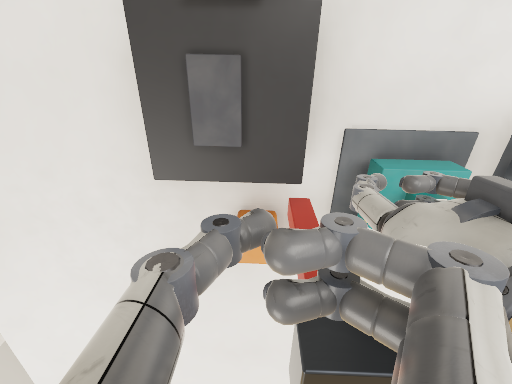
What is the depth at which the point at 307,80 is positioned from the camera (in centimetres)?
27.0

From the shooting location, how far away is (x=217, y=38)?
0.255 meters

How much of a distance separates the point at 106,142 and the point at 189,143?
7.12 inches

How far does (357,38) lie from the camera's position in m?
0.321

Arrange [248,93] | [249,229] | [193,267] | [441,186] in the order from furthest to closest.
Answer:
[248,93] → [441,186] → [249,229] → [193,267]

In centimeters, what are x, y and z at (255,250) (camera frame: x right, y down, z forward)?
(-0.1, 9.4, 39.1)

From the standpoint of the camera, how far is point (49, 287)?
54.1 cm

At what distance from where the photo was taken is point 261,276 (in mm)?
508

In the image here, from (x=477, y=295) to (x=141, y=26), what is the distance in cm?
32.5

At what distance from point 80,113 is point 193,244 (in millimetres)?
399

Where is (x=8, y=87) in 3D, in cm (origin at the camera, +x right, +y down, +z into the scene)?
(-36.6, -15.4, 36.0)

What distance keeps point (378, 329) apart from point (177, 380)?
2.696 ft

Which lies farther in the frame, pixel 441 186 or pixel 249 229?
pixel 441 186

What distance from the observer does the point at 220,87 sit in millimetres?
270

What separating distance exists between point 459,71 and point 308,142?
220 mm

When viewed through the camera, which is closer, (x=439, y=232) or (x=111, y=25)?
(x=439, y=232)

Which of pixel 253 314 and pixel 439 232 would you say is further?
pixel 253 314

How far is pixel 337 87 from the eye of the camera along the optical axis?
0.347 meters

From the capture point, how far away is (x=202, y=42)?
257 millimetres

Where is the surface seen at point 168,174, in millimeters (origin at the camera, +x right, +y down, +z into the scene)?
(-117, -23, 324)

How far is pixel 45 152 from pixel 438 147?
630 mm

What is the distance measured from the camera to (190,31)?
0.831ft

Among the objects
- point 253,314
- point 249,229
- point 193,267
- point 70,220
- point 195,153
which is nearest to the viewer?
point 193,267
